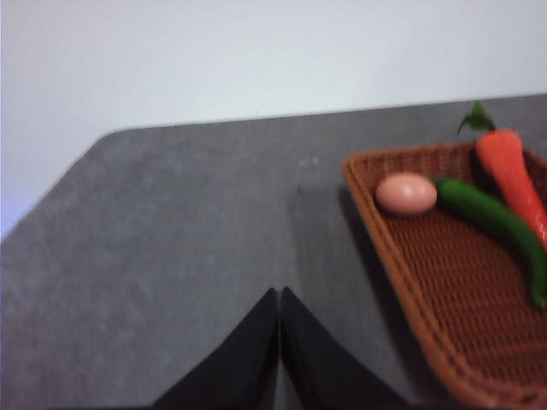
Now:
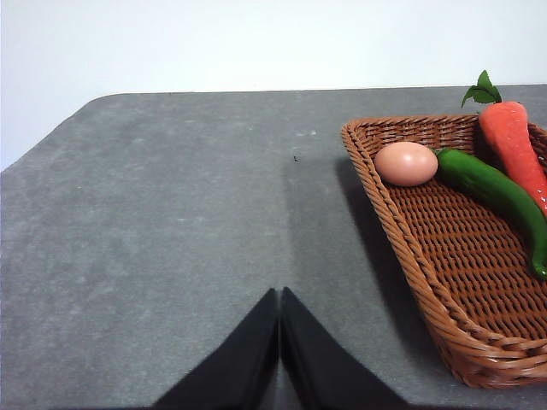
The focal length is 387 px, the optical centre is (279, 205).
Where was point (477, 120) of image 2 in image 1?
[473, 150]
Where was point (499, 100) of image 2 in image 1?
[493, 127]
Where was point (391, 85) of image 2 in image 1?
[390, 106]
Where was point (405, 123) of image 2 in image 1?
[404, 156]
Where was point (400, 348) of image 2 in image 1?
[407, 386]
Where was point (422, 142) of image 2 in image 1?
[421, 172]
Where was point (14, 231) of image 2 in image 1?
[37, 280]
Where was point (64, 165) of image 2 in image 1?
[79, 208]
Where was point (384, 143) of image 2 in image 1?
[384, 176]
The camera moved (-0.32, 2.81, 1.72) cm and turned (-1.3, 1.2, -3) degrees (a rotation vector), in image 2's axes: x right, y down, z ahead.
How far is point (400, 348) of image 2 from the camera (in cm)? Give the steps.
Match in image 1: (407, 386)
Lens distortion: small
Without the rotation = (407, 386) rotated by (1.3, -1.2, 3) degrees = (388, 380)
Shift in y = 380 - 348 = 32 px
Pixels from centre = 380 - 205 = 175 px
Depth = (focal length × move down - pixels from centre × move ahead) / shift = (387 × 2.81 - 175 × 1.72) / 32 = (1087.47 - 301) / 32 = 786.47 / 32 = 24.6 cm
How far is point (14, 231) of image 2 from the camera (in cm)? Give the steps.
Match in image 1: (37, 280)
Lens distortion: small
Without the rotation = (37, 280) rotated by (1.3, -1.2, 3) degrees = (23, 259)
Shift in y = 259 - 231 = 28 px
Pixels from centre = 259 - 205 = 54 px
Depth = (focal length × move down - pixels from centre × move ahead) / shift = (387 × 2.81 - 54 × 1.72) / 28 = (1087.47 - 92.88) / 28 = 994.59 / 28 = 35.5 cm
